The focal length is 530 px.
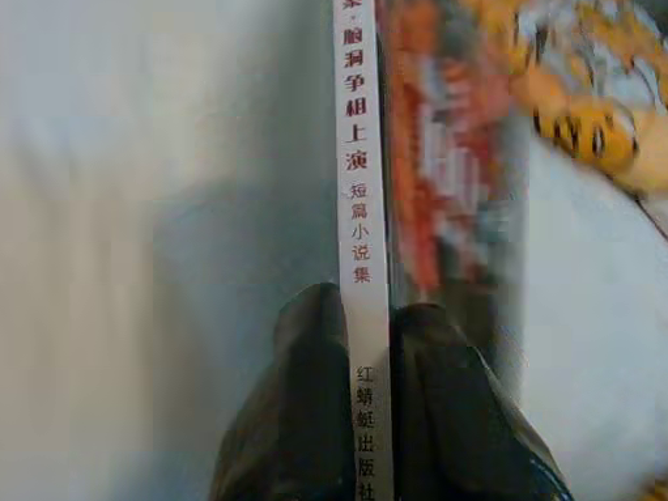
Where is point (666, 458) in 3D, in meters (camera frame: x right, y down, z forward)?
(0.264, 0.165, 0.421)

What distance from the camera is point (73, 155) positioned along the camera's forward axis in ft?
0.837

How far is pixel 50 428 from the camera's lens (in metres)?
0.188

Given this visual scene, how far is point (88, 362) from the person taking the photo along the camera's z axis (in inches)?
8.13

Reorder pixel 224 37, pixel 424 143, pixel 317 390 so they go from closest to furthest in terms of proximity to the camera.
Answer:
pixel 317 390, pixel 424 143, pixel 224 37

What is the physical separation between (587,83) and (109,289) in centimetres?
58.0

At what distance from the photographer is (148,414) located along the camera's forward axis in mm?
209

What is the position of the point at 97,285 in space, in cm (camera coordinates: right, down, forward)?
(-10.1, 1.5, 22.5)

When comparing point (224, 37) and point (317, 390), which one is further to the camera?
point (224, 37)

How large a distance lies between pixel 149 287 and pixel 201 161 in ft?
0.295

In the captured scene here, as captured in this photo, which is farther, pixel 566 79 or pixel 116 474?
pixel 566 79

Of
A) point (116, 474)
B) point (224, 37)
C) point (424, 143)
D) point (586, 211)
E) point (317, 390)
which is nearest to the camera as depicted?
point (317, 390)

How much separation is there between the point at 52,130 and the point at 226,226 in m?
0.096

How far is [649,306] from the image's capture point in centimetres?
46.1

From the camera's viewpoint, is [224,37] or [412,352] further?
[224,37]

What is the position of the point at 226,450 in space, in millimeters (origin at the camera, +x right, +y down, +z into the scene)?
(-14, 25, 67)

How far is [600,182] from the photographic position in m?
0.538

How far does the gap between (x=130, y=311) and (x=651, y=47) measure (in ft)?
3.040

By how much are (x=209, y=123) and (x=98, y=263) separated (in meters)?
0.123

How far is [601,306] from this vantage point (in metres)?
0.425

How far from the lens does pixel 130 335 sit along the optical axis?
0.727 feet

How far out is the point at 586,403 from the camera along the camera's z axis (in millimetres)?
369

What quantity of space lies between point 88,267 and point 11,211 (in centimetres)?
3.9
